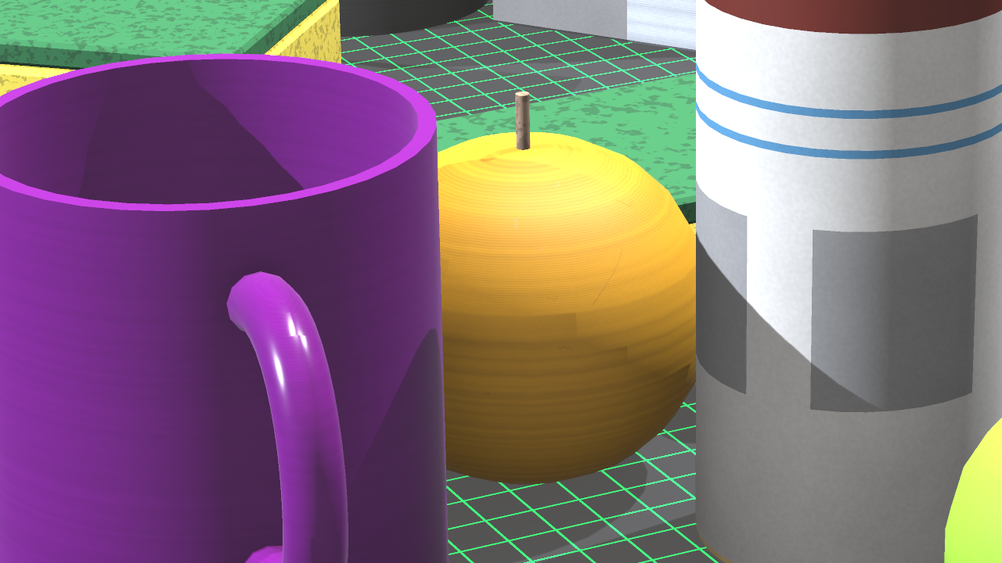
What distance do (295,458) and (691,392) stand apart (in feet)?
0.571

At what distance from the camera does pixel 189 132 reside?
2.041ft

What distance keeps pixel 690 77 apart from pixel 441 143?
0.068 m

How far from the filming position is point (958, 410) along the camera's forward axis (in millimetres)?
592

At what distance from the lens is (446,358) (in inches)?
24.40

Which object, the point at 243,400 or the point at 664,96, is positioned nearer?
the point at 243,400

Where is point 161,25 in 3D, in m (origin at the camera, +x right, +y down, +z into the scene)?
(-0.076, -0.057, 0.800)

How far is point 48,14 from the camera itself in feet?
2.655

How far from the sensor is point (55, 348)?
563 millimetres

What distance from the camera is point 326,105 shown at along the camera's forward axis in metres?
0.615

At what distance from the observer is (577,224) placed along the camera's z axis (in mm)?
621

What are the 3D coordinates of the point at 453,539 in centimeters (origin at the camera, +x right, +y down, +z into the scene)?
(-0.8, 4.6, 63.0)

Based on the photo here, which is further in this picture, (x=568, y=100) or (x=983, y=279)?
(x=568, y=100)

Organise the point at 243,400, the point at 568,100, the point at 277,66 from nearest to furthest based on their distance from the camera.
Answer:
1. the point at 243,400
2. the point at 277,66
3. the point at 568,100

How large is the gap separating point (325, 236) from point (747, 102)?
73 millimetres

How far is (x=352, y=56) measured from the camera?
88.9cm

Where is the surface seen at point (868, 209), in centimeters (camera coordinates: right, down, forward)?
(5.9, -1.2, 57.3)

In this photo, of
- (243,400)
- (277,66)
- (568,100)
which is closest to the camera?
(243,400)

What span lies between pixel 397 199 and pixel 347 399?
33 mm

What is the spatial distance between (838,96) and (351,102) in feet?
0.297

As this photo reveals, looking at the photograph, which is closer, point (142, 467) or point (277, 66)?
point (142, 467)

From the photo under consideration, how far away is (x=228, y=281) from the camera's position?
55.3 cm

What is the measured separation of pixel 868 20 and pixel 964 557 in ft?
0.282
